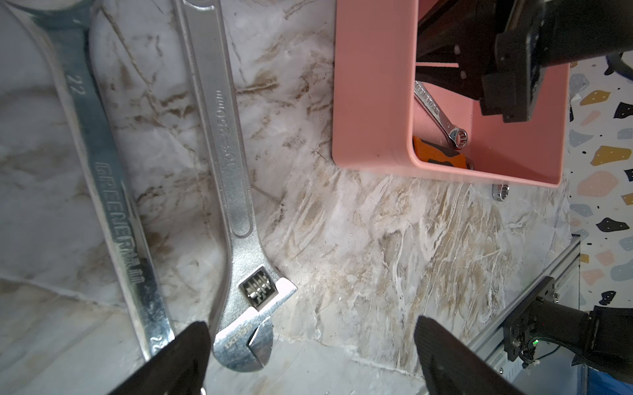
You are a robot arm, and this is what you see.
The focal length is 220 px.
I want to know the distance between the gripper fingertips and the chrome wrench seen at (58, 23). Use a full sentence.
The gap from the gripper tips to the chrome wrench seen at (58, 23) is around 17.9 cm.

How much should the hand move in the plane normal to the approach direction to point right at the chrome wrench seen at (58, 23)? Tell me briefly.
Go 12.1 cm left and 11.2 cm up.

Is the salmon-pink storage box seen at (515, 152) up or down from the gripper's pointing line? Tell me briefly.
Move up.

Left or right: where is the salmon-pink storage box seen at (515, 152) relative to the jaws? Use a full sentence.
From the hand's current position, the salmon-pink storage box seen at (515, 152) is to the right.

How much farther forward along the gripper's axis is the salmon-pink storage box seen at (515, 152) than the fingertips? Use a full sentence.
The forward distance from the fingertips along the approach axis to the salmon-pink storage box seen at (515, 152) is 18.2 cm.

